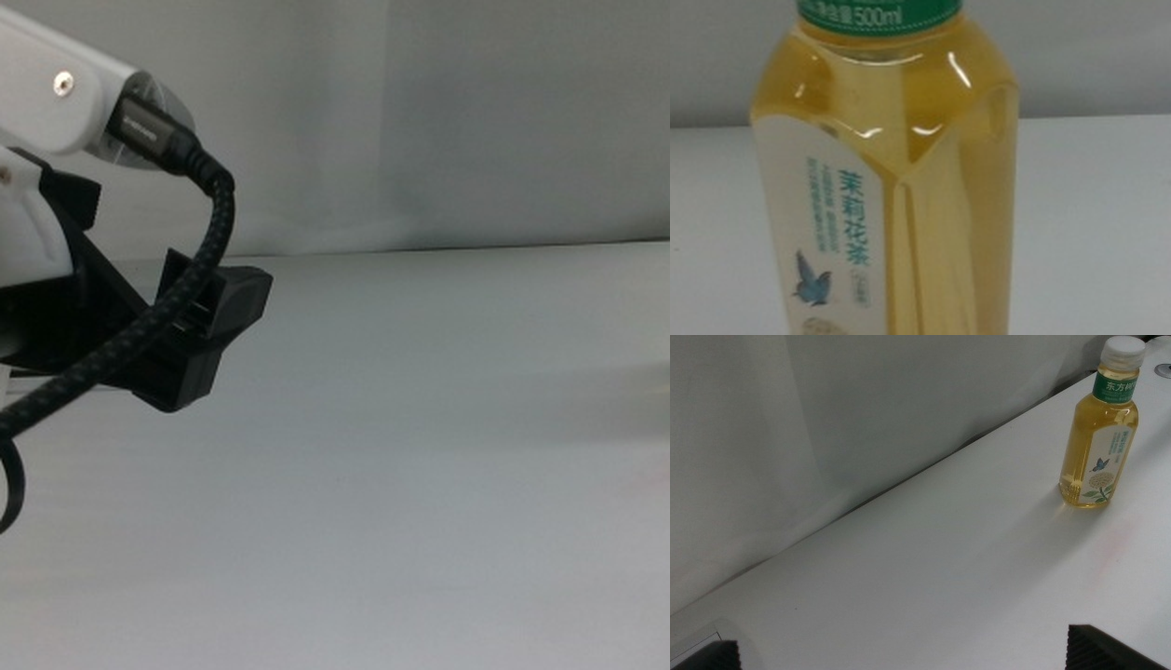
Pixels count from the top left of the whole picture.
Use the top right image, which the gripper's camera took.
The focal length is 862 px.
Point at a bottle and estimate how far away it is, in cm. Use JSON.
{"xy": [886, 213], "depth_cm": 20.7}
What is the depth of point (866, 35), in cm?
19.2
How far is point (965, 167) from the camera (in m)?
0.213
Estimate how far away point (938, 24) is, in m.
0.196
